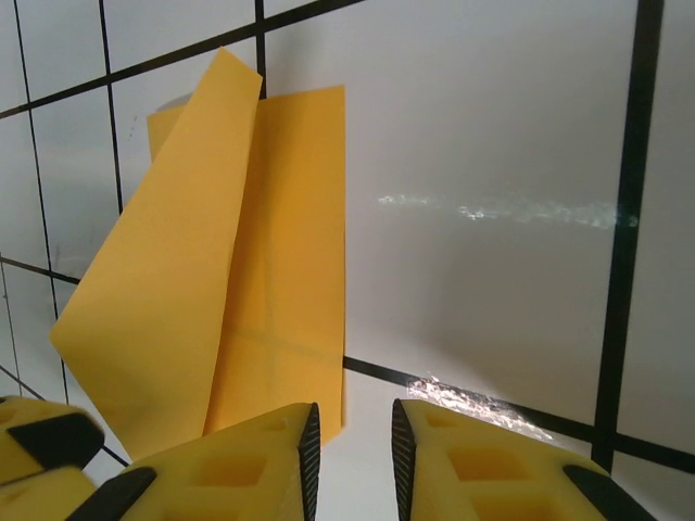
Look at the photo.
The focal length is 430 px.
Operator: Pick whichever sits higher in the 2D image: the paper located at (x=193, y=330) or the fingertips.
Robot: The paper located at (x=193, y=330).
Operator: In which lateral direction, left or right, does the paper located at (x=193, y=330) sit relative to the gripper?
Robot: Left.
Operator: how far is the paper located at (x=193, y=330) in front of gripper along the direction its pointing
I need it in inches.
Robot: Roughly 2 inches.
